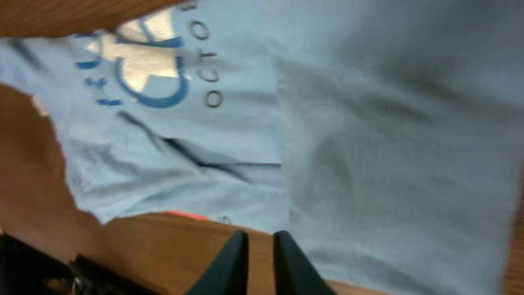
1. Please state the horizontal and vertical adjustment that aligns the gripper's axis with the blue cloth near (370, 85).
right: 6.3 cm, up: 4.0 cm
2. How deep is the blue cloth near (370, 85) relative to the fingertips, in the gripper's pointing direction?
roughly 8.2 cm
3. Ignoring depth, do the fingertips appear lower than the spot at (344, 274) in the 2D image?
no
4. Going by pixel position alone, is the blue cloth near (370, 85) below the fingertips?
no
